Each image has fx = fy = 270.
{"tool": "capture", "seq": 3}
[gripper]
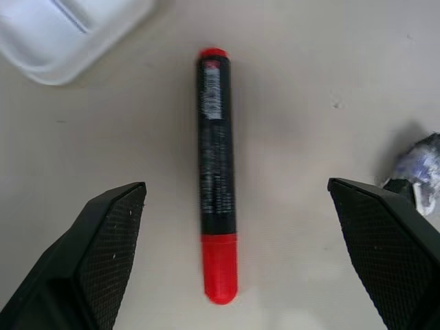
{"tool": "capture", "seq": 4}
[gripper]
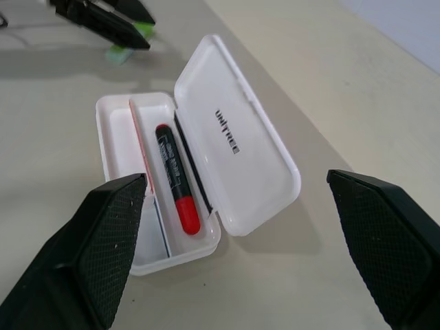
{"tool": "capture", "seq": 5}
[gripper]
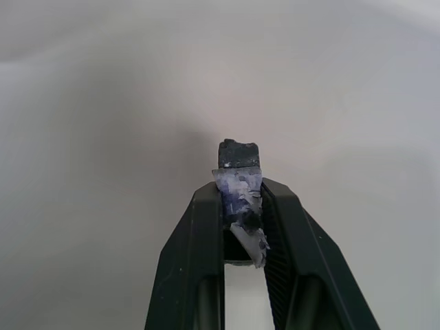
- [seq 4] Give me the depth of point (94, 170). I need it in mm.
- 264 millimeters, roughly.
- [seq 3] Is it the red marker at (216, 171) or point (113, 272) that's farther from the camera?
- It's the red marker at (216, 171).
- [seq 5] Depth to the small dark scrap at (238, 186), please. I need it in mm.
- The small dark scrap at (238, 186) sits about 85 millimeters away.
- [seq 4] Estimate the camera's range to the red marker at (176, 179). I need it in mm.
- 251 millimeters from the camera.
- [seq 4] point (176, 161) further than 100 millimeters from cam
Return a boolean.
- true
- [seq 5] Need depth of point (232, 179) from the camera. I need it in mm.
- It's about 85 millimeters away.
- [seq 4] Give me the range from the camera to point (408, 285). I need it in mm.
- The camera is 61 millimeters from point (408, 285).
